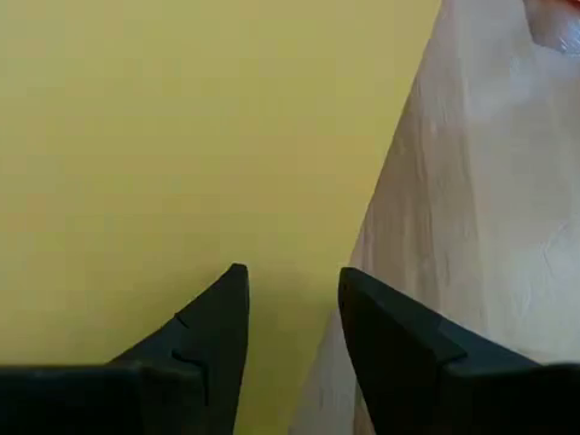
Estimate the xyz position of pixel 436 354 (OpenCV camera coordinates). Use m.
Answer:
(0.023, 0.021, 0.062)

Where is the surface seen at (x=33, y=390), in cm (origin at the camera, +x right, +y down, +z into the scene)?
(-2.3, 1.6, 3.3)

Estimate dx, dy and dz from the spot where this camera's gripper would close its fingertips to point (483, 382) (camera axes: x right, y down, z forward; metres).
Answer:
(0.022, 0.001, -0.059)

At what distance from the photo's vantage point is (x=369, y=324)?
3.35 inches

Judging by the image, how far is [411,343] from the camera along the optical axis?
6.8 centimetres

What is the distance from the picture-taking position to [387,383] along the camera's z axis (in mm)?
78

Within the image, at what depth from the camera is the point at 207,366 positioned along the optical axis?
0.059 m

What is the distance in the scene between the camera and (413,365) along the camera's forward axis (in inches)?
2.65

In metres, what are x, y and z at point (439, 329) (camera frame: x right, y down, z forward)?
(0.026, 0.020, 0.071)

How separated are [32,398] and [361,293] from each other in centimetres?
6.8

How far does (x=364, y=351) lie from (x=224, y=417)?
3.4 cm

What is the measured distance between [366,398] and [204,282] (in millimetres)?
70

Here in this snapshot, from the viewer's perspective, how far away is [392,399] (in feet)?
0.248

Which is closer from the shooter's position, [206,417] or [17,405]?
[17,405]

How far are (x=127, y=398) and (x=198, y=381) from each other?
20mm

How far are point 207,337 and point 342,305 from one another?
0.152 feet

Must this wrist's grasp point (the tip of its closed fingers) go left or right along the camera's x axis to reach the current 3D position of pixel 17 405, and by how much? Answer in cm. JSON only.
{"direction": "left", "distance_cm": 2.7}

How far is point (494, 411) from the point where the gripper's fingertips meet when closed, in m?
0.065

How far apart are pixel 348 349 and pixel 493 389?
0.167 feet

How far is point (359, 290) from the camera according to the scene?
0.091 m

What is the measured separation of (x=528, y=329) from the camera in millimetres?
164

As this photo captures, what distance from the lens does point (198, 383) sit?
0.053m
